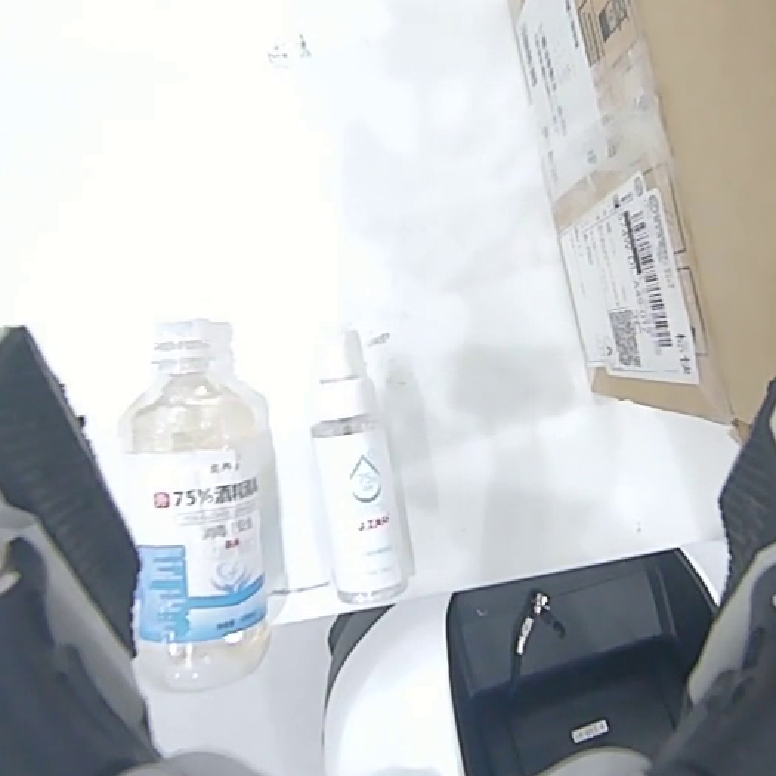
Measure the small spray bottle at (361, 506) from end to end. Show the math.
True size ~ 14.4 cm
Edges: (331, 335), (378, 603)
Size in the image = sqrt((378 - 331)**2 + (603 - 335)**2) = 272 px
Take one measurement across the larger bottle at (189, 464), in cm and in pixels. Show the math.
True size ~ 18.5 cm
Edges: (185, 323), (196, 689)
Size in the image = sqrt((196 - 185)**2 + (689 - 323)**2) = 366 px
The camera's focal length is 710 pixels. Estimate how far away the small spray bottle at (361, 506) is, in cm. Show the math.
Depth = focal length * true size / size in the image = 710 * 14.4 / 272 = 37.6 cm
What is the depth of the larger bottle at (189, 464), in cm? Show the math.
Depth = focal length * true size / size in the image = 710 * 18.5 / 366 = 35.9 cm
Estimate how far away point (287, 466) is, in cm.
39.6
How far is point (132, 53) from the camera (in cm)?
38.7
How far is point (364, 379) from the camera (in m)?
0.377
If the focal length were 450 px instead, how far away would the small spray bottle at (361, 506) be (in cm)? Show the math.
Depth = focal length * true size / size in the image = 450 * 14.4 / 272 = 23.8 cm
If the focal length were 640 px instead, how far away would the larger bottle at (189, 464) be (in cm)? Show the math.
Depth = focal length * true size / size in the image = 640 * 18.5 / 366 = 32.3 cm
